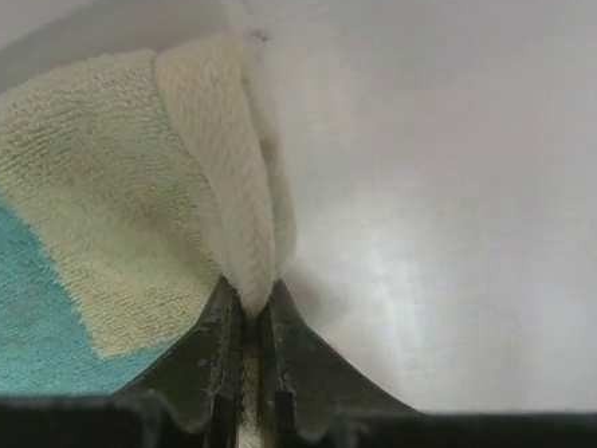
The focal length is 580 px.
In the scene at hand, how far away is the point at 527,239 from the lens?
6.94 inches

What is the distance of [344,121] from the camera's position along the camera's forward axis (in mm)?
137

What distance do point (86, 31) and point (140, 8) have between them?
0.012 meters

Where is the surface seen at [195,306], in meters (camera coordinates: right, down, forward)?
(-0.028, 0.022, 0.155)

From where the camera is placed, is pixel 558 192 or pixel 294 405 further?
pixel 558 192

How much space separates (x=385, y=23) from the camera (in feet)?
0.409

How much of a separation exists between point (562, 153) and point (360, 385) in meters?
0.107

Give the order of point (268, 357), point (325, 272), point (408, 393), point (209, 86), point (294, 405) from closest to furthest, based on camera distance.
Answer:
1. point (294, 405)
2. point (268, 357)
3. point (209, 86)
4. point (325, 272)
5. point (408, 393)

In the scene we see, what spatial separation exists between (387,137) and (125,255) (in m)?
0.071

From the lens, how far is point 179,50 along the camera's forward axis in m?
0.116

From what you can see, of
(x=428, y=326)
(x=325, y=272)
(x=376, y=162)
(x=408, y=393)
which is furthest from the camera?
(x=408, y=393)

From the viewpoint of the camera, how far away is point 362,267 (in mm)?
169

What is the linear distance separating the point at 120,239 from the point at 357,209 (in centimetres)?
6.2

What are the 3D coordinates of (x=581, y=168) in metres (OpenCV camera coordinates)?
(0.077, -0.015, 0.163)

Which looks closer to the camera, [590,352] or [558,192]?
[558,192]

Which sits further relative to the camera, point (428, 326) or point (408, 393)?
point (408, 393)

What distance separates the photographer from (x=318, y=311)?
0.579 feet

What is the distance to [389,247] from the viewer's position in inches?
6.54

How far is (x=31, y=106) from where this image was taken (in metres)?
0.113

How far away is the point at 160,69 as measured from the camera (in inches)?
4.57

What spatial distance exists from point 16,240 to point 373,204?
0.294ft

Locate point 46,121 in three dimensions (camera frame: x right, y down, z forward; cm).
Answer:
(-5.2, -2.1, 11.6)

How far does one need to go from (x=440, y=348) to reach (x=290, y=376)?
0.425ft
